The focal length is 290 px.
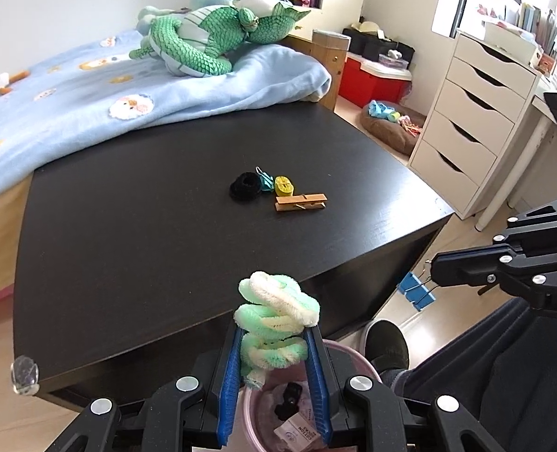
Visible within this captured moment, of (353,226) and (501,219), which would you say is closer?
(353,226)

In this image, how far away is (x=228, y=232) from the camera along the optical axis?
30.3 centimetres

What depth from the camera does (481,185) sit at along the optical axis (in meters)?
0.882

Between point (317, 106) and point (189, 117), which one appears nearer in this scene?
point (189, 117)

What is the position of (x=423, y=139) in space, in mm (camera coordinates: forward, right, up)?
(1066, 605, 377)

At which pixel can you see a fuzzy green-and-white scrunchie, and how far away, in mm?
(276, 312), 99 mm

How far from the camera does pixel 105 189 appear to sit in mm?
337

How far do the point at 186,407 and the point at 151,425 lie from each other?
0.044 feet

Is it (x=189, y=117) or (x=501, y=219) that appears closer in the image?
(x=189, y=117)

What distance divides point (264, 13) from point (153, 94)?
1.038 feet

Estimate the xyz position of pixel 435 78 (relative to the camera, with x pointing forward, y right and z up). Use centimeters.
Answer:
(138.0, 93.8, 91.7)

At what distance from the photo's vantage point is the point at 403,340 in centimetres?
58.1

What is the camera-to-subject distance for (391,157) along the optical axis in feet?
1.521

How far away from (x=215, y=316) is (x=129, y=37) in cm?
147.3

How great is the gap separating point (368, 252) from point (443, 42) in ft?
5.561

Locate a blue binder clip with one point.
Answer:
(416, 292)

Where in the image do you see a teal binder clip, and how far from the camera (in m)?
(267, 179), 0.355 m

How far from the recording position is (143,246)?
0.279 meters

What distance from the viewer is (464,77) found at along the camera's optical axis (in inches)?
30.73

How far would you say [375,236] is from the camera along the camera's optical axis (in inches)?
12.74

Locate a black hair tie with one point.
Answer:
[244, 186]

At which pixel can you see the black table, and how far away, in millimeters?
[158, 241], 285 millimeters

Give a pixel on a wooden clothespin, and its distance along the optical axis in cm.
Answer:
(301,201), 33.1 cm
